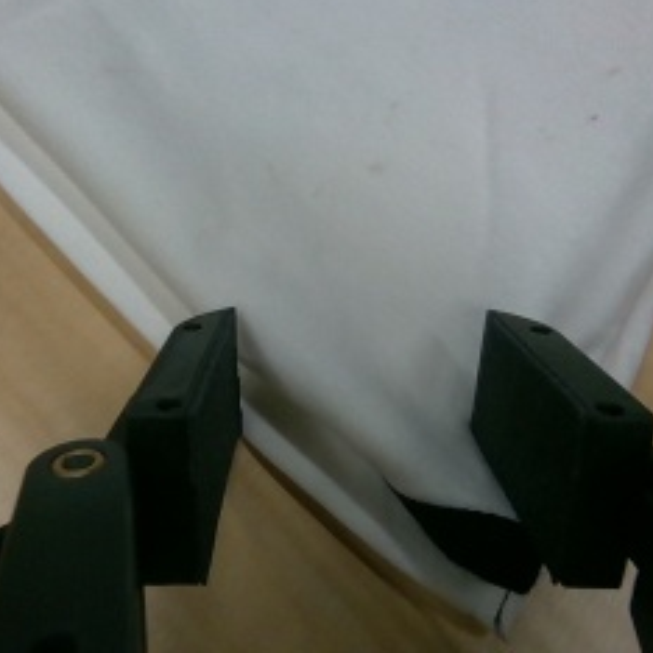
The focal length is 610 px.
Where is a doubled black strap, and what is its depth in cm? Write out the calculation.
Location: (484, 539)
Edge pixels: (399, 499), (536, 568)
Apparent span = √((536 − 399)² + (568 − 499)²) = 153 px
Physical span ≈ 2.2 cm
Distance = focal length × physical span ÷ apparent span = 610 × 2.2 ÷ 153 = 8.8 cm
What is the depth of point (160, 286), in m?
0.109
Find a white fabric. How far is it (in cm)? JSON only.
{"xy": [366, 160], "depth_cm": 12.8}
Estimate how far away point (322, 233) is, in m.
0.116
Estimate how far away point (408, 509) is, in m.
0.091
